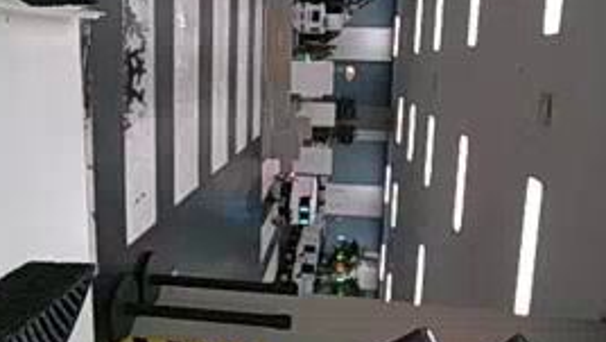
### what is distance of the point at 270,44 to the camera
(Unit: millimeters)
Maybe 6878 mm.

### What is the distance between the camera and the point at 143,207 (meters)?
The camera is 2.758 m from the point at 143,207.

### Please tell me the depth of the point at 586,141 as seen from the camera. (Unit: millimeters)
It's roughly 3335 mm from the lens.

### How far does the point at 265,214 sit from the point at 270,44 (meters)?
Straight line: 2.540 m.

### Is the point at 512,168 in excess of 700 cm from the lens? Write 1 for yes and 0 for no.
0

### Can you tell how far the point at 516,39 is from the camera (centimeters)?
It's about 473.1 cm away.

